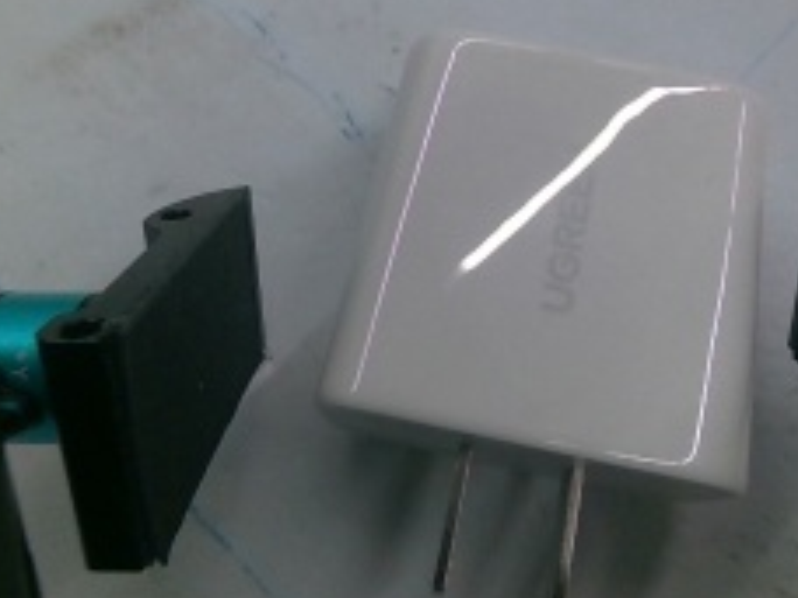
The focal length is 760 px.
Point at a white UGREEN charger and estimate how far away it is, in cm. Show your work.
Pixel: (614, 152)
Opposite edges: (347, 294), (746, 367)
Size in the image = √((746 - 347)² + (367 - 294)²) = 406 px
True size ≈ 4.5 cm
Distance = focal length · true size / size in the image = 760 · 4.5 / 406 = 8.4 cm
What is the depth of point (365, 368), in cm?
8.3
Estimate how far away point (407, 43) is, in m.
0.125
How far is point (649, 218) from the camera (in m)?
0.089
